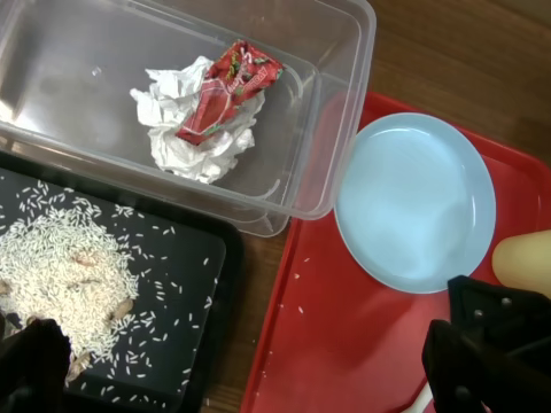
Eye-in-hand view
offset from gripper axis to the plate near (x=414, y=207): right by 179 mm, down by 101 mm
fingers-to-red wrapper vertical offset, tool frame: up by 34 mm
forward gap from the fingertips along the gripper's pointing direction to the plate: 284 mm
